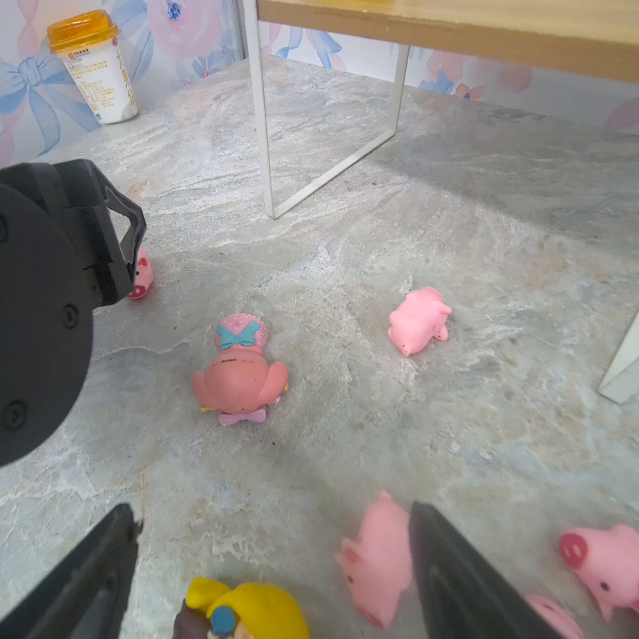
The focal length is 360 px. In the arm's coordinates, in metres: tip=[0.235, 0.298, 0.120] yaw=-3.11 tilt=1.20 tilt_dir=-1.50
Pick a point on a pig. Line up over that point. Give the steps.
Pig: pixel (377, 553)
Going straight down, the gripper lands at: (301, 589)
Gap right in the image: about 0.034 m
Gap up in the image: about 0.008 m
Image right, in the arm's axes = (cos(yaw), sin(yaw)) = (cos(-3.11), sin(-3.11)) = (-1.000, -0.032)
Image up, in the arm's axes = (-sin(yaw), cos(yaw)) = (0.032, -1.000)
Move = gap right * image right + gap up * image up = 0.034 * (-1.000, -0.032) + 0.008 * (0.032, -1.000) = (-0.034, -0.009) m
New position = tip + move = (0.235, 0.298) + (-0.034, -0.009) = (0.201, 0.289) m
Length of the move = sqrt((-0.034)^2 + (-0.009)^2) = 0.035 m
Lined up before the move (within 0.02 m)? 0.035 >= 0.02, so no
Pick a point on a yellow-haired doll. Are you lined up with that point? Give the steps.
Yellow-haired doll: pixel (251, 608)
Going straight down, the gripper lands at: (301, 589)
Gap right in the image: about -0.019 m
Gap up in the image: about -0.010 m
Image right, in the arm's axes = (cos(yaw), sin(yaw)) = (cos(-3.11), sin(-3.11)) = (-1.000, -0.032)
Image up, in the arm's axes = (-sin(yaw), cos(yaw)) = (0.032, -1.000)
Move = gap right * image right + gap up * image up = -0.019 * (-1.000, -0.032) + (-0.010) * (0.032, -1.000) = (0.019, 0.011) m
New position = tip + move = (0.235, 0.298) + (0.019, 0.011) = (0.254, 0.309) m
Length of the move = sqrt(0.019^2 + 0.011^2) = 0.022 m
Lined up (within 0.02 m)? 0.022 >= 0.02, so no
